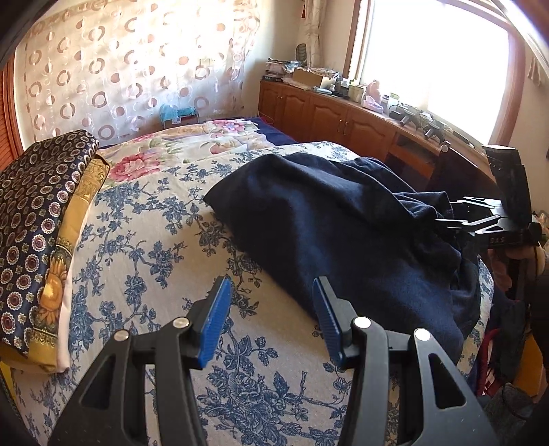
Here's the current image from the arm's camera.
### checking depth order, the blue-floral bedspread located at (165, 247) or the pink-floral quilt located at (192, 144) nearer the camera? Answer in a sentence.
From the camera's viewpoint, the closer of the blue-floral bedspread located at (165, 247) and the pink-floral quilt located at (192, 144) is the blue-floral bedspread.

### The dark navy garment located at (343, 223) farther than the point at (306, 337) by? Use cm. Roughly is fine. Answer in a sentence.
The depth of the dark navy garment located at (343, 223) exceeds that of the point at (306, 337) by 6 cm.

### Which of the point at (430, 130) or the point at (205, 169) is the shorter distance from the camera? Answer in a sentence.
In this photo, of the point at (430, 130) and the point at (205, 169), the one closer to the camera is the point at (205, 169).

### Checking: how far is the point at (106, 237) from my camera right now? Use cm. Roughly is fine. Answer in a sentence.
The camera depth at the point at (106, 237) is 19 cm.

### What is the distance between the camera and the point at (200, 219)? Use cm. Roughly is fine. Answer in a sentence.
From the lens, the point at (200, 219) is about 23 cm away.

